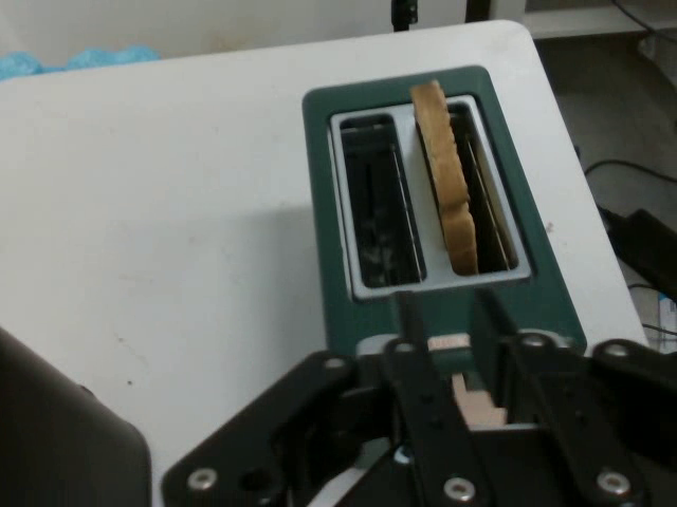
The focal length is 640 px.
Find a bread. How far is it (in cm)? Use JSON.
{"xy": [434, 118], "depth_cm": 32.9}
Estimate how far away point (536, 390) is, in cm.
12.4
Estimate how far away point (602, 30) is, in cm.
125.4
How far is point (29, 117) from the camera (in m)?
0.68
